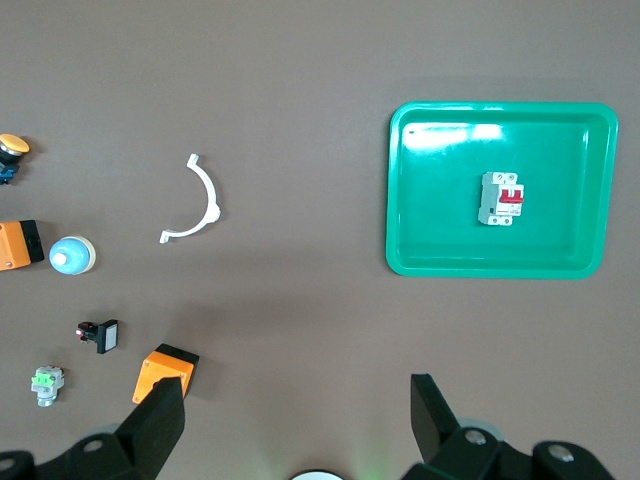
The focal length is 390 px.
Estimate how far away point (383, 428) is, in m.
0.68
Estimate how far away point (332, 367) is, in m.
0.66
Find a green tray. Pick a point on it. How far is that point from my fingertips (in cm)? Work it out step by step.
Where the fingertips would meet: at (296, 382), depth ≈ 16.4 cm
Green tray: at (558, 145), depth ≈ 59.1 cm
Ahead = object depth − fingertip depth = 59.1 − 16.4 = 42.7 cm
Right of the fingertips ≈ 37.5 cm
Down from the fingertips ≈ -20.8 cm
Total distance = √(ahead² + right² + down²) = √(42.7² + 37.5² + (-20.8)²) = 60.5 cm
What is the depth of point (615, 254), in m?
0.61
